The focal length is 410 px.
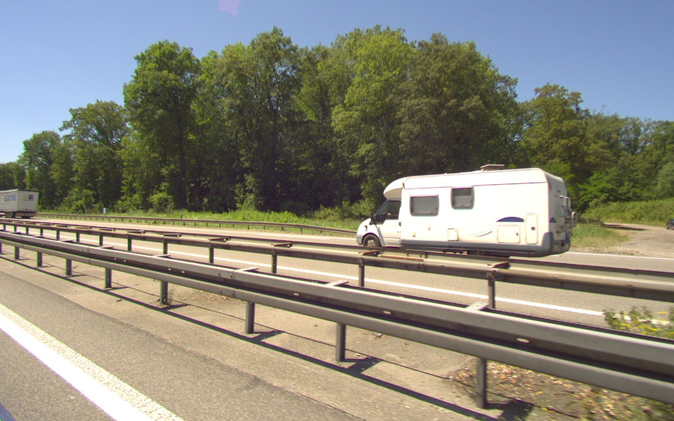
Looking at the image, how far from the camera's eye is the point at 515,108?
6545 cm

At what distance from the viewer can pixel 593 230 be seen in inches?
407

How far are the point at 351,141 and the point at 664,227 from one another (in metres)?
39.6

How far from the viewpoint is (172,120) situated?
70900 millimetres

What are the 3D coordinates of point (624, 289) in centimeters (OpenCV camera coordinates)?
(315, 84, 473)

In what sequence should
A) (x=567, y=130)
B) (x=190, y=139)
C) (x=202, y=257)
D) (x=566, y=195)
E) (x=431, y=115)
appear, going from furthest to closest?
(x=190, y=139), (x=567, y=130), (x=431, y=115), (x=202, y=257), (x=566, y=195)

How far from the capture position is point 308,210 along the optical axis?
50.7 m

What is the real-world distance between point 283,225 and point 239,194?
91.6 ft

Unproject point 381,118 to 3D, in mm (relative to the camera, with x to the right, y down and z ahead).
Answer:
(5167, -10723, 49225)

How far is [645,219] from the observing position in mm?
9844

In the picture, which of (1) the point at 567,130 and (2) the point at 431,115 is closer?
(2) the point at 431,115

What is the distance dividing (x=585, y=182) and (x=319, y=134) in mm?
41916

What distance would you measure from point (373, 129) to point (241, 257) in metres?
31.5

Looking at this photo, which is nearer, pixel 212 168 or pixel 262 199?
pixel 262 199

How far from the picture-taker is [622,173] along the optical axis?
10.0m

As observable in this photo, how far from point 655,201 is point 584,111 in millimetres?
49559

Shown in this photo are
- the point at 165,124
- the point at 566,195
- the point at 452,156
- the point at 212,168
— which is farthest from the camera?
the point at 212,168

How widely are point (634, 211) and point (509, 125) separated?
4703 centimetres

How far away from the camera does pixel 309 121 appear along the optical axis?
54136 mm

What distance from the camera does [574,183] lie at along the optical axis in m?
10.6

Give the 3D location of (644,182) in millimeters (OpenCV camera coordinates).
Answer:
(7010, -615, 9798)

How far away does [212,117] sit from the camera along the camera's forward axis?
71708 mm

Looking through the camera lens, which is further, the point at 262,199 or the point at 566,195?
the point at 262,199
